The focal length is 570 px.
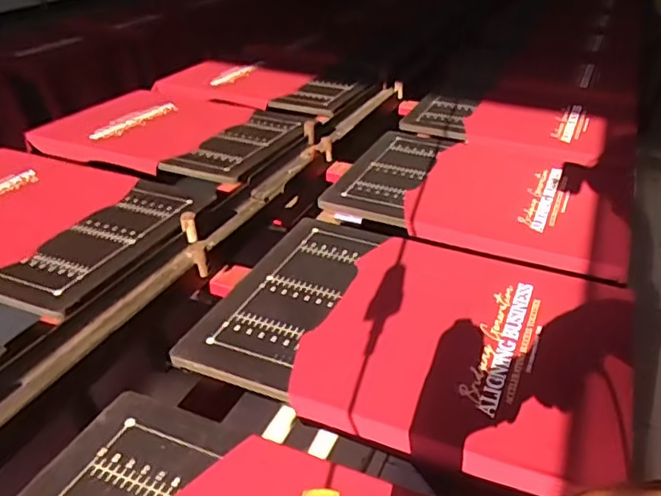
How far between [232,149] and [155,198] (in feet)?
1.120

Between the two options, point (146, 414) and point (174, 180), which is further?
point (174, 180)

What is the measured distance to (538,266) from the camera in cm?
102.1

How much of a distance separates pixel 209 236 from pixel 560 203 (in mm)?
712

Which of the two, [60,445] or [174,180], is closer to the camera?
[174,180]

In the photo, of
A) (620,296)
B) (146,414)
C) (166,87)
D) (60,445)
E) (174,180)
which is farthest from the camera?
(166,87)

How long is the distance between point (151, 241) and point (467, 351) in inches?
23.57

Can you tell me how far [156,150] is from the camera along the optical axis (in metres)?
1.503

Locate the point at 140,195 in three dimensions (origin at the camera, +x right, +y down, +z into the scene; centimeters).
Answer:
(-39.5, -11.2, 124.5)

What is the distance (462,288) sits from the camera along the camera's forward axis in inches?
35.53

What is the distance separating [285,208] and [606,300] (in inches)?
31.30

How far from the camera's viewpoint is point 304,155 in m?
1.421

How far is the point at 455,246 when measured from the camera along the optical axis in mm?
1080

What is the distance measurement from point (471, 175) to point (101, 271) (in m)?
0.808

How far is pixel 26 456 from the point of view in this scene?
1.533 m

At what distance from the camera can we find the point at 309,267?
3.249 feet

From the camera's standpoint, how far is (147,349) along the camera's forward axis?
65.71 inches

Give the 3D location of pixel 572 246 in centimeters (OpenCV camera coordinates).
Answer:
(46.8, -0.2, 106.1)

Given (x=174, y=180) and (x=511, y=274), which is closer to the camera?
(x=511, y=274)

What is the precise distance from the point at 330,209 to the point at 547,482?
2.348ft

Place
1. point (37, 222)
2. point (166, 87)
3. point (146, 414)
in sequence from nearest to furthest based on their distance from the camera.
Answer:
point (146, 414)
point (37, 222)
point (166, 87)

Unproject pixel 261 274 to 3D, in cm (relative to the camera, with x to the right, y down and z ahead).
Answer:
(-11.3, 4.5, 97.3)

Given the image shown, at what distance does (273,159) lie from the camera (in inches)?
54.57
